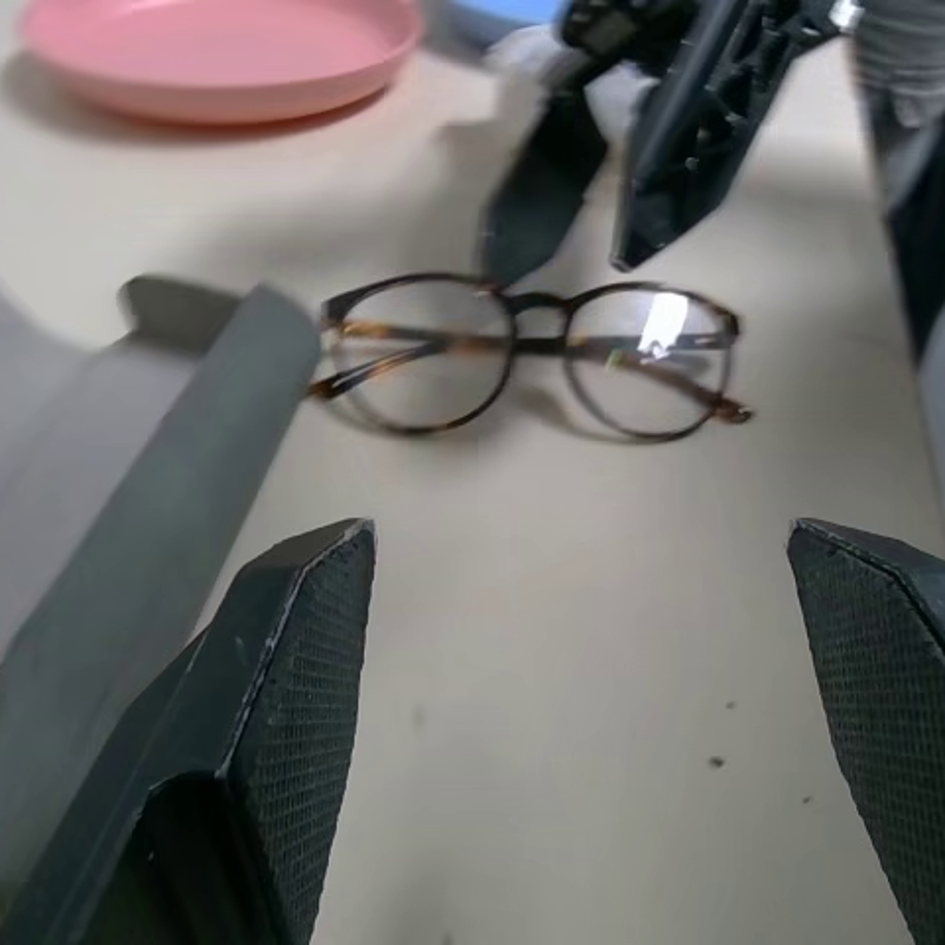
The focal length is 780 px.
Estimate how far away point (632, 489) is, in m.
0.191
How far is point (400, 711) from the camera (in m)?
0.146
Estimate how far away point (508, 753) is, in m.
0.141
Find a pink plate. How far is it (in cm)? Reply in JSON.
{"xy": [333, 40], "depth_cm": 40.1}
